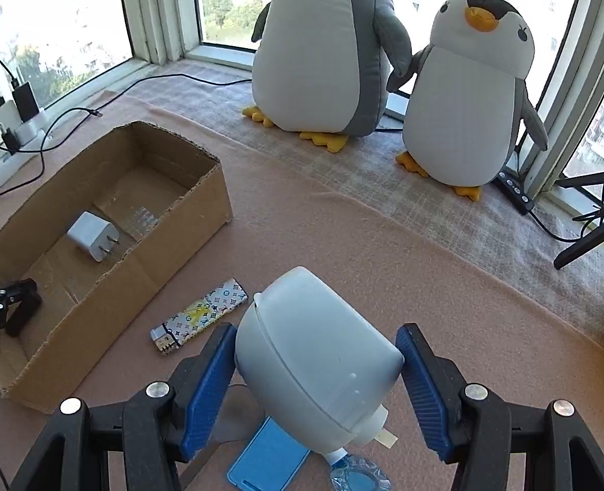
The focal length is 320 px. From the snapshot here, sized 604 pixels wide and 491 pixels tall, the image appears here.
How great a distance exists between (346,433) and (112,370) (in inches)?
7.97

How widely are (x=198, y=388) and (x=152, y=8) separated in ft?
2.28

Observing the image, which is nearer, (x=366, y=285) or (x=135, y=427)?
(x=135, y=427)

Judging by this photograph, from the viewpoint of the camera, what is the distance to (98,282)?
0.17m

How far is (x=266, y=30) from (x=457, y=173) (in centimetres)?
27.4

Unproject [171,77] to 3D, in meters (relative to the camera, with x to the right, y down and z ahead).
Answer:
(-0.253, -0.321, 0.509)

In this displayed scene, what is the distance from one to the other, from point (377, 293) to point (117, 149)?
1.024ft

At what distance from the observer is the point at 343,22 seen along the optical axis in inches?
10.13

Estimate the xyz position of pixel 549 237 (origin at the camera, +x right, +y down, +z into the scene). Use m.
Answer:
(0.282, -0.009, 0.282)

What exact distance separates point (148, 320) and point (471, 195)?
340 mm

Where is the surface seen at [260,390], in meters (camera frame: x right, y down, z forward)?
(-0.014, 0.048, 0.096)

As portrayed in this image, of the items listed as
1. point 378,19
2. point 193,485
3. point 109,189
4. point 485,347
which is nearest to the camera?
point 193,485

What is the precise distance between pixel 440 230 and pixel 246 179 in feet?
0.67

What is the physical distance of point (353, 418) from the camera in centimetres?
8.8

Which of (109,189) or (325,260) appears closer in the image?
(325,260)

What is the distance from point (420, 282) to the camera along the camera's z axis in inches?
9.88

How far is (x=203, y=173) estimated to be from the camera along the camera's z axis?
27.6cm

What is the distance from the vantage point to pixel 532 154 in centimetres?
29.6

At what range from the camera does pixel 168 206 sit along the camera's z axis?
0.29 metres

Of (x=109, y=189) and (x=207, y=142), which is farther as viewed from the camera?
(x=207, y=142)

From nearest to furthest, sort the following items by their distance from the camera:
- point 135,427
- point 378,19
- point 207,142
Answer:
1. point 135,427
2. point 378,19
3. point 207,142

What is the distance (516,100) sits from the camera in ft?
0.72

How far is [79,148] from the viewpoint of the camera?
38.3cm
